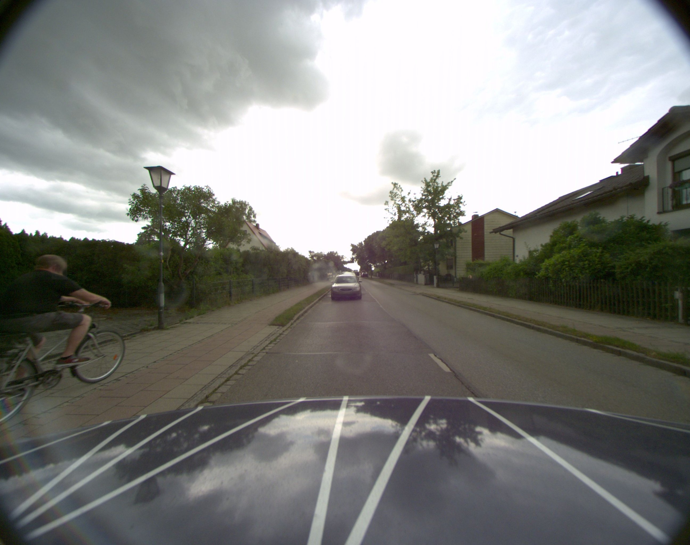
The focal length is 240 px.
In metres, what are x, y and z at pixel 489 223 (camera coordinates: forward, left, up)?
(28.47, -16.86, 6.12)

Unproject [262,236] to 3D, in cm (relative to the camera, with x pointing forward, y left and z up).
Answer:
(3935, 1366, 627)

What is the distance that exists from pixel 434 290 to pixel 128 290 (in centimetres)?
1879

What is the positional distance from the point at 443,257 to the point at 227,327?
24743 millimetres

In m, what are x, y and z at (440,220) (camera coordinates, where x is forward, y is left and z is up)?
(27.14, -10.59, 6.17)

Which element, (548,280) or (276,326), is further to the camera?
(548,280)

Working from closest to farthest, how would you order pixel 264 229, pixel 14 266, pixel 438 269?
1. pixel 14 266
2. pixel 438 269
3. pixel 264 229

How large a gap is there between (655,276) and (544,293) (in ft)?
11.8

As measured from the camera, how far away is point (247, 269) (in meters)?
15.5

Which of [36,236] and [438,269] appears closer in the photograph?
[36,236]

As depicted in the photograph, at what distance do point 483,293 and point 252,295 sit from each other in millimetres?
13165

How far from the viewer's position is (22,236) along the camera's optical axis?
28.7 feet

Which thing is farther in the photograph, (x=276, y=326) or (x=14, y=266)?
(x=14, y=266)

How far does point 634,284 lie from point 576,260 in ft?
6.18

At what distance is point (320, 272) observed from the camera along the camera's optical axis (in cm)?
3961

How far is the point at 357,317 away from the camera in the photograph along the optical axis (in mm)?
8891

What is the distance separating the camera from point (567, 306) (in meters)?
9.00

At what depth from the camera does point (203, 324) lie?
7.52 m

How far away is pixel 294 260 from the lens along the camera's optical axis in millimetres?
23822

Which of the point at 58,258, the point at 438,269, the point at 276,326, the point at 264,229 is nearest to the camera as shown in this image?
the point at 276,326

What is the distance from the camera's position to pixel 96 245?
372 inches

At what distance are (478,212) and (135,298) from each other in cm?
3574

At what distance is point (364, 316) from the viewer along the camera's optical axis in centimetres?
919
